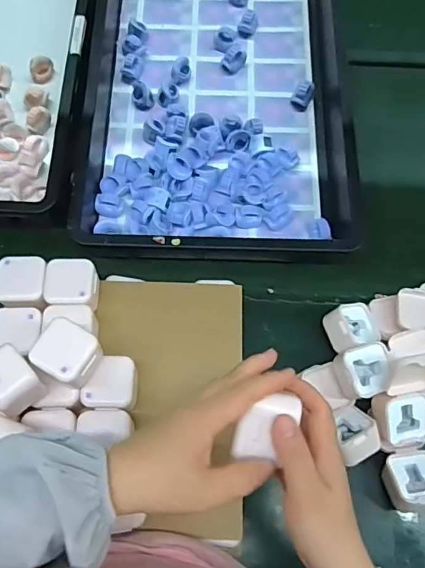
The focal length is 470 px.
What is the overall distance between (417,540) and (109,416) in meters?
0.365

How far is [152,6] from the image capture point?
0.813m

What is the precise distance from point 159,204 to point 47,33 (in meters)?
0.469

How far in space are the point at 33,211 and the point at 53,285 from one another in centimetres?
13.1

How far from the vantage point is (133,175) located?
0.666 meters

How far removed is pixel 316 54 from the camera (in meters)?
0.784

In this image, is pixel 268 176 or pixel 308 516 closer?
pixel 308 516

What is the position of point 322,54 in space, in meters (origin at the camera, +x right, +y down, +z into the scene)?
(0.171, -0.356, 0.766)

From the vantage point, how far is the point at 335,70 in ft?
2.354

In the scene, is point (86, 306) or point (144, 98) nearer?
point (86, 306)

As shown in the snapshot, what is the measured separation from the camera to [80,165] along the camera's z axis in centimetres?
61.1

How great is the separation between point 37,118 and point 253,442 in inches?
22.77

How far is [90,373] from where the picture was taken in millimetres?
482

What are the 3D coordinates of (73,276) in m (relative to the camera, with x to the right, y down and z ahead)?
(-0.156, -0.008, 0.524)

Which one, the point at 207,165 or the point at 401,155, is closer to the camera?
the point at 207,165

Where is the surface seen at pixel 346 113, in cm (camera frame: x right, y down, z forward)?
(18.1, -23.1, 66.5)

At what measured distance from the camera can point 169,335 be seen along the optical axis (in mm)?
528

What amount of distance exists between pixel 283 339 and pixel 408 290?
6.73 inches

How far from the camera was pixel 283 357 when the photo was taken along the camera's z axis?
578 millimetres

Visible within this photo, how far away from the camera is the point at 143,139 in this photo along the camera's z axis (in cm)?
71.7

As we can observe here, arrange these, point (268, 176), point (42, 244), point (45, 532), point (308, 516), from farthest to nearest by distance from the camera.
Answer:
point (268, 176) → point (42, 244) → point (308, 516) → point (45, 532)

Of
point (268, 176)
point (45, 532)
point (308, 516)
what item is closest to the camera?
point (45, 532)

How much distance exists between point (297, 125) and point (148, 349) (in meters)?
0.426
